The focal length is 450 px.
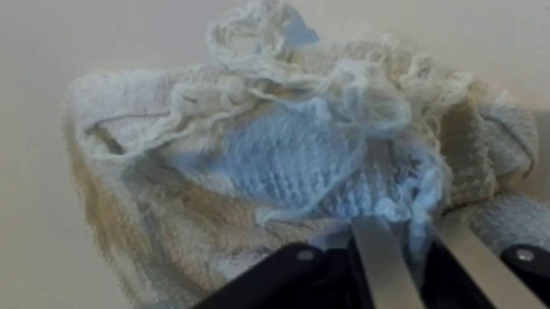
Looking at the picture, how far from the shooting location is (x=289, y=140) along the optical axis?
0.13m

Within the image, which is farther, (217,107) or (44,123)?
(44,123)

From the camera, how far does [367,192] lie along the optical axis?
129mm

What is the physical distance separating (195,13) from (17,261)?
7.75 inches

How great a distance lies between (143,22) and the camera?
186 millimetres

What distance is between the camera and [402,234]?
0.411ft

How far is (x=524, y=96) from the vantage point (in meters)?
0.16

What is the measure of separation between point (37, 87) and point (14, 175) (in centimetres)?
5.8

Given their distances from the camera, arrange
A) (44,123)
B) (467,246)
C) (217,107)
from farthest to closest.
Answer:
1. (44,123)
2. (217,107)
3. (467,246)

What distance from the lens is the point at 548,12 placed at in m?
0.15

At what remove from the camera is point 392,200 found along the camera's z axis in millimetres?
127

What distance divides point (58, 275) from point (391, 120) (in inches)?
9.27

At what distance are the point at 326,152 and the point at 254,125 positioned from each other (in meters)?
0.02

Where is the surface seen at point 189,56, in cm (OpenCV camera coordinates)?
(-3.5, -4.1, 18.8)

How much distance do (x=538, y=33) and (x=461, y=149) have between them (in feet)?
0.19

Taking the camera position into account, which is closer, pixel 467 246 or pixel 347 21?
pixel 467 246

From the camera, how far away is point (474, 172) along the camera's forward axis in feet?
0.43

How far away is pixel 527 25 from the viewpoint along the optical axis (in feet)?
0.50

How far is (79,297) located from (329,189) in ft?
0.70

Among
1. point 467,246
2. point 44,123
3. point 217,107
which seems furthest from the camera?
point 44,123

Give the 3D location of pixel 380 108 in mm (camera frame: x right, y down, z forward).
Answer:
(29, -13, 121)

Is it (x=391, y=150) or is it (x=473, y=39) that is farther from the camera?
(x=473, y=39)

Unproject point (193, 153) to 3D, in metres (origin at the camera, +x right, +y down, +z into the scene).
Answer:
(-0.026, 0.000, 0.147)
